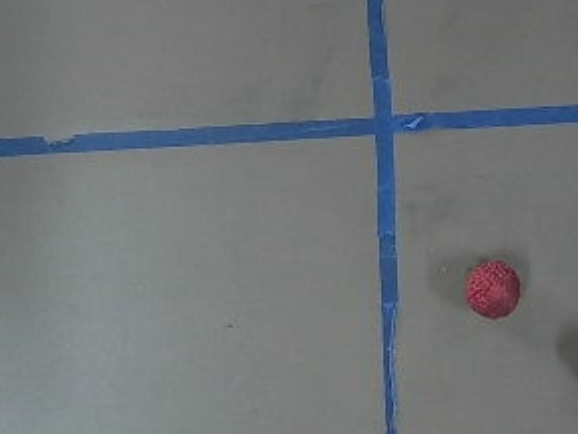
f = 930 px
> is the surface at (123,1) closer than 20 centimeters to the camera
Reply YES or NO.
NO
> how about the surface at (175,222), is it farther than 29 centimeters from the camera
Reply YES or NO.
YES
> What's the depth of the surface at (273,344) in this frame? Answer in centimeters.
The depth is 53.3 centimeters.
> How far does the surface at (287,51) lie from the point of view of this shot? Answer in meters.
0.516 meters, roughly.
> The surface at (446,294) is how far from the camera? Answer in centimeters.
Around 53.2 centimeters.
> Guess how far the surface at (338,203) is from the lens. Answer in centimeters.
52.5 centimeters.
